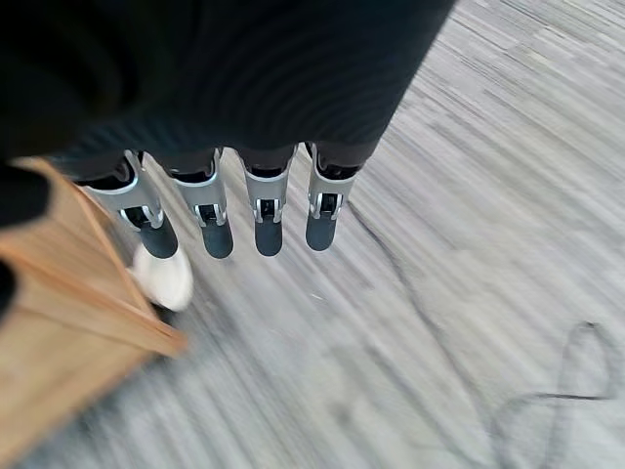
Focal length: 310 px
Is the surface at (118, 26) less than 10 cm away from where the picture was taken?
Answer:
Yep.
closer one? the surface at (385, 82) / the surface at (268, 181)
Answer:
The surface at (385, 82).
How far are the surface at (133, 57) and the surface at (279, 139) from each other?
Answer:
Roughly 3.6 cm.
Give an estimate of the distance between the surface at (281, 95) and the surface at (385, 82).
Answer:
Roughly 2.2 cm.
